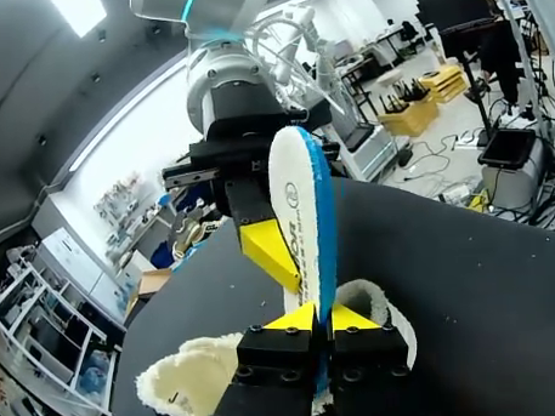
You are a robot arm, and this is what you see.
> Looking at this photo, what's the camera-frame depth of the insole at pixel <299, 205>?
That's 10.2 cm.
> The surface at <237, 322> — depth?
Approximately 30.1 cm.
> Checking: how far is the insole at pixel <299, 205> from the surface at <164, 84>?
493.0 cm or so.
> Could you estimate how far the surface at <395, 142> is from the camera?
Depth: 174.0 cm.
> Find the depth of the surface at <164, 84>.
Roughly 396.0 cm.
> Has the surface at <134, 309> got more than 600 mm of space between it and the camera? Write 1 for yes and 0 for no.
1
